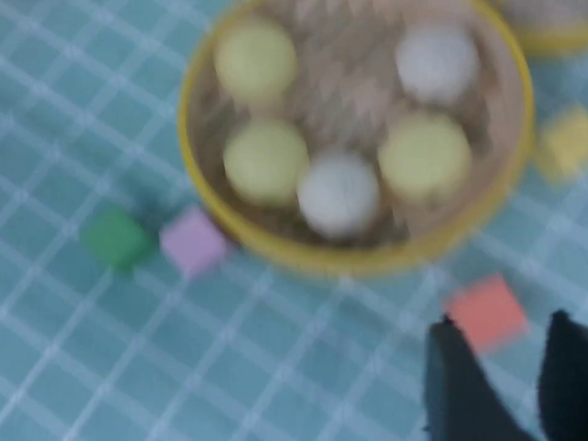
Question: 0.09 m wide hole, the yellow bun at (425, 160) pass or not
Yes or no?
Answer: yes

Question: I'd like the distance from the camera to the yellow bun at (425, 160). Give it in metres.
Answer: 0.366 m from the camera.

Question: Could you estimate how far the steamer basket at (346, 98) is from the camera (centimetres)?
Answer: 41.5 cm or so.

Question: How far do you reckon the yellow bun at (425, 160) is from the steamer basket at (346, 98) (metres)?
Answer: About 0.085 m apart.

